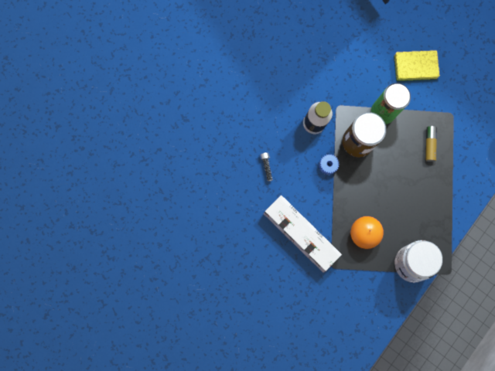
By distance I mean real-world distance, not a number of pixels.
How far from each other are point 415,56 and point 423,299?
1013mm

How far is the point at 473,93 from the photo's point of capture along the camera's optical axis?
2141 millimetres

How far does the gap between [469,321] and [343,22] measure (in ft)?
3.783

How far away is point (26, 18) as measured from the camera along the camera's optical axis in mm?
2090

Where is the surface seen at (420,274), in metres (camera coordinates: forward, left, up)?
(1.965, -0.330, -0.171)

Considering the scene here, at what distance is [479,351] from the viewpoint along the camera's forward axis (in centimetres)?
286.6

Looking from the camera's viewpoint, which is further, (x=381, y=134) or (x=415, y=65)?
(x=415, y=65)

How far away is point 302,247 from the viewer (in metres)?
2.021

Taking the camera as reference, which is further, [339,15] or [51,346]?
[339,15]

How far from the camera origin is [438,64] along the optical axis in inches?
83.51

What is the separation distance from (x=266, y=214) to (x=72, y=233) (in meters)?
0.384

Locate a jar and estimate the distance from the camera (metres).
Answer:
[418,261], 1.969 metres

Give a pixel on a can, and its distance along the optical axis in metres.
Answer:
(391,102), 1.981 metres

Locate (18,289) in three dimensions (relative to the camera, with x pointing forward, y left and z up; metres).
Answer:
(1.998, 0.444, -0.202)

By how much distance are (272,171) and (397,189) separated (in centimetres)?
25.6

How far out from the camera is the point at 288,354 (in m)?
2.019

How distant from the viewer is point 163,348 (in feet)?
6.566

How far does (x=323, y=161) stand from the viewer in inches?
81.31

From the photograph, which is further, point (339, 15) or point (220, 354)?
point (339, 15)
